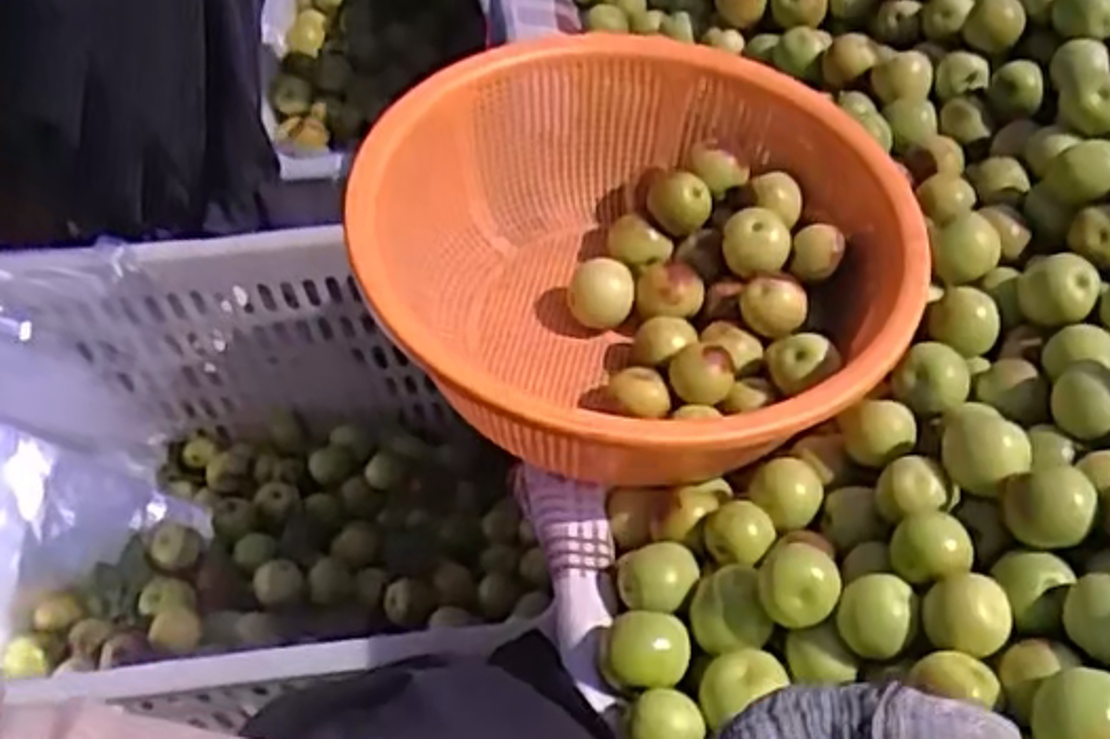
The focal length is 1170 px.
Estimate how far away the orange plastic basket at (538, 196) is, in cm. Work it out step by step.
Edges: (348, 257), (933, 261)
True span ≈ 29.5 cm
Apparent span = √((933 - 348)² + (261 - 257)²) = 585 px
Depth = focal length · true span / apparent span = 1170 · 29.5 / 585 = 59.0 cm
